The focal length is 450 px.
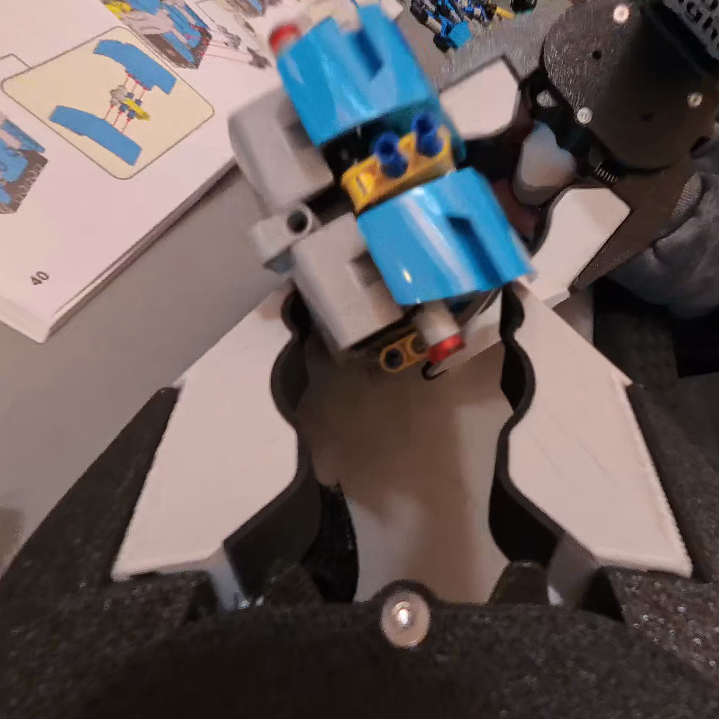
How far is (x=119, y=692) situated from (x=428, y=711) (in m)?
0.031

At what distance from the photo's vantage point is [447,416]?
210 millimetres

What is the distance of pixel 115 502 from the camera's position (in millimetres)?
75

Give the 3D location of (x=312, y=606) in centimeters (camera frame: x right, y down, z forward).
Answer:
(-0.5, 2.8, 5.6)

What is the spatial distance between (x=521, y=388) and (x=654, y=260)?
279mm

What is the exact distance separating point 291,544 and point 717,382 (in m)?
0.429

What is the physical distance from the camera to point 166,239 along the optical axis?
163 mm

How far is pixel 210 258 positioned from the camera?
0.556 feet

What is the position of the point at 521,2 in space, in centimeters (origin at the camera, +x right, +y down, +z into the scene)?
(21.9, -48.4, 55.5)

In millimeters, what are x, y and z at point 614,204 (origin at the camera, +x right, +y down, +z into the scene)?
(99, -60, 161)

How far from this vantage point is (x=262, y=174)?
0.097 m

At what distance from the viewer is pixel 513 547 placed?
76 millimetres

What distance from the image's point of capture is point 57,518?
0.074 metres

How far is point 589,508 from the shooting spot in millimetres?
66

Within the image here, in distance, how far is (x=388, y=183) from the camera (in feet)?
0.298
